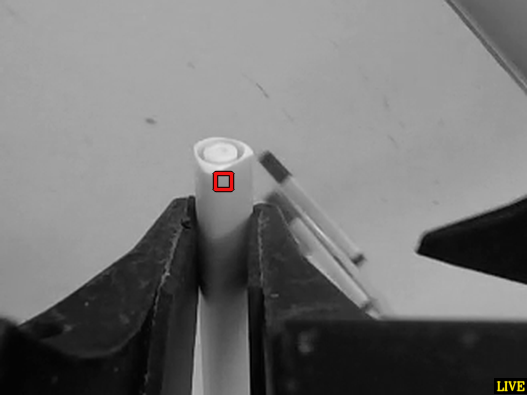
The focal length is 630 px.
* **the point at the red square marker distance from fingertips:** 1.1 inches.
